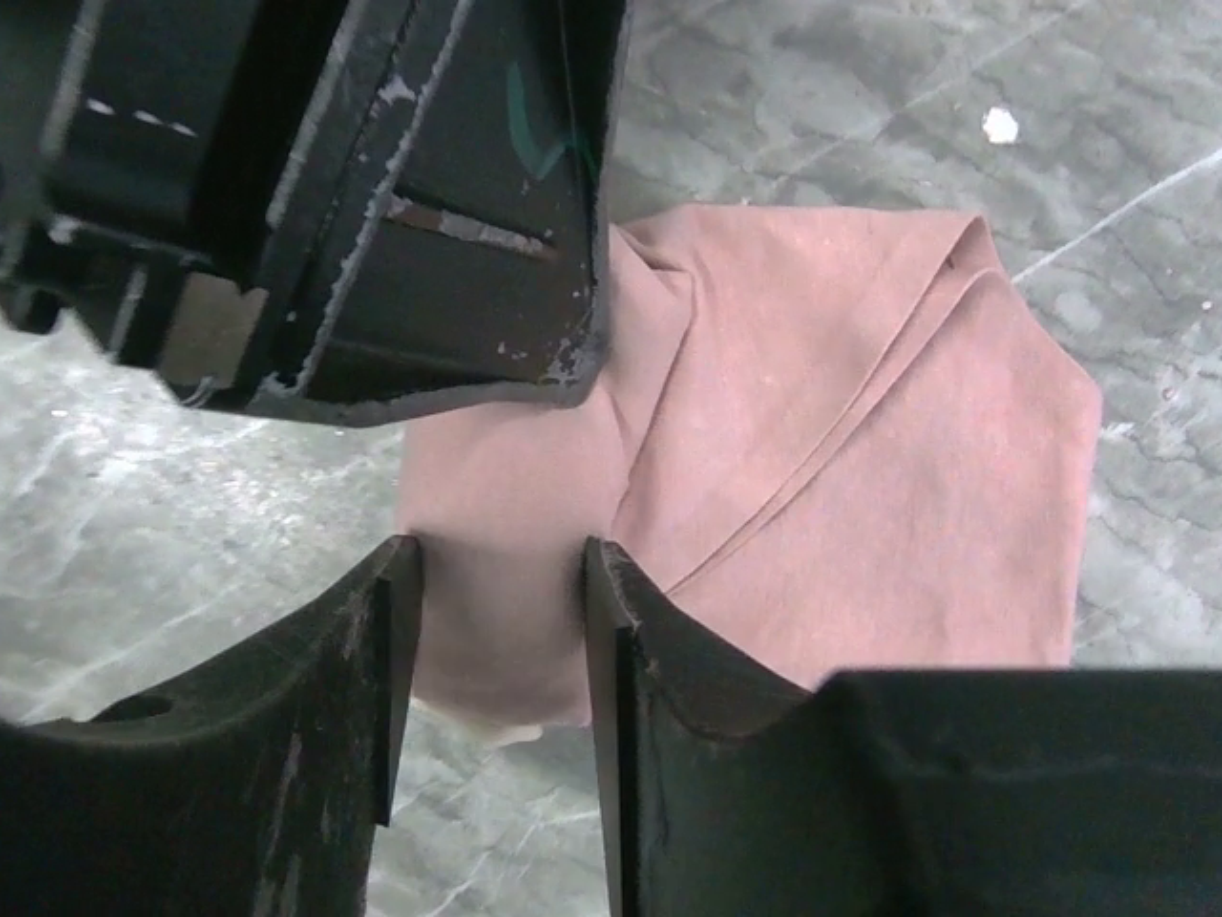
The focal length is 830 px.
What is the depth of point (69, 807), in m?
0.04
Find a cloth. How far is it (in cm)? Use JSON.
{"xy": [821, 447], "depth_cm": 15.9}
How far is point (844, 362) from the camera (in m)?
0.16
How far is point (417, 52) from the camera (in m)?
0.07
